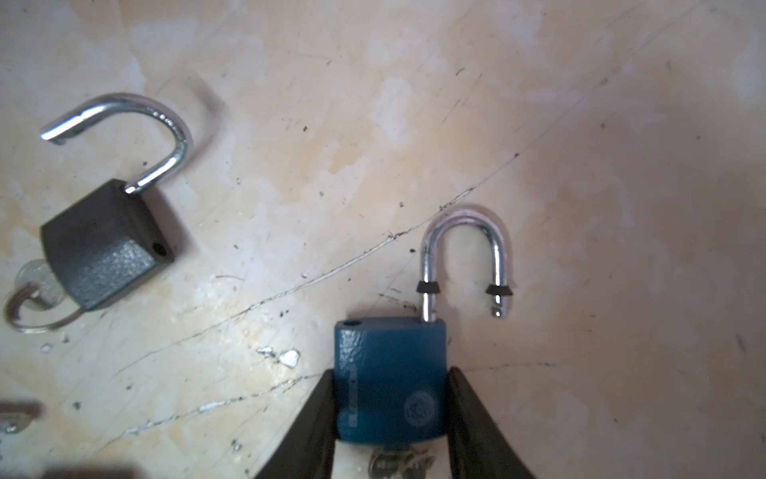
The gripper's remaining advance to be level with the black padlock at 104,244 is 1.5 centimetres.
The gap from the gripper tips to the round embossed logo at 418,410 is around 1.5 centimetres.
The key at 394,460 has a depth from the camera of 9.5 centimetres.
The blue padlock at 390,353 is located 1.7 centimetres from the end effector's fingertips.
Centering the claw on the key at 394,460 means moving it 0.3 centimetres to the right and 2.2 centimetres down.
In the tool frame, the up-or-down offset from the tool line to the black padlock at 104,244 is 4.6 centimetres up.
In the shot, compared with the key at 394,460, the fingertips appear higher.
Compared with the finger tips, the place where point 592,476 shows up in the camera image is lower.
